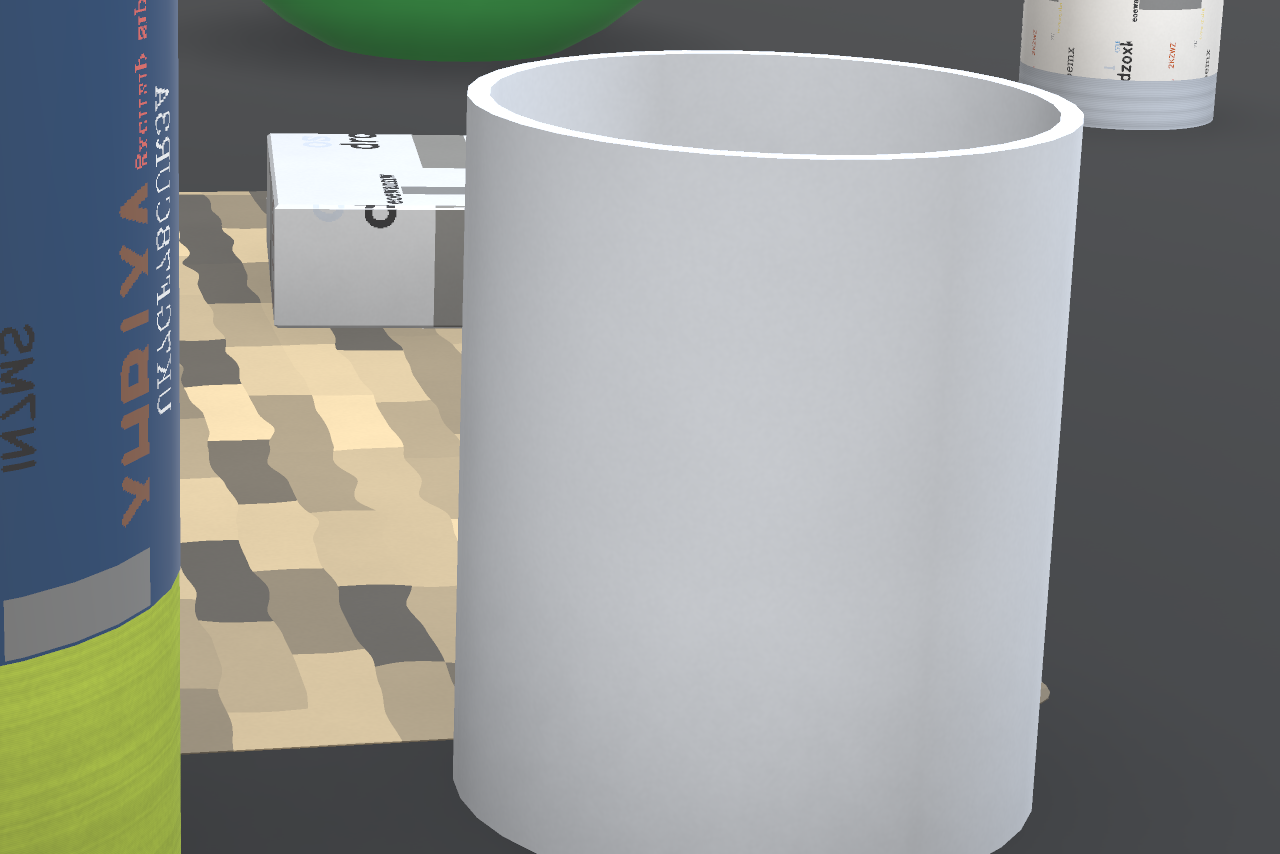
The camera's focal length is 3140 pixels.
- Quick one: depth of pixel (874, 757), in metres? No need to be exact. Leave out the unit.
= 0.40
- Quick one: depth of pixel (190, 688), in metres? No need to be exact. Leave out the unit.
= 0.47
- Quick one: depth of the mug at pixel (758, 451), in metres? No need to be exact. Leave out the unit.
= 0.39
- Quick one: depth of pixel (478, 298), in metres? No need to be exact. Leave out the unit.
= 0.41
- Quick one: depth of pixel (932, 346), in metres? No need to be exact. Leave out the unit.
= 0.39
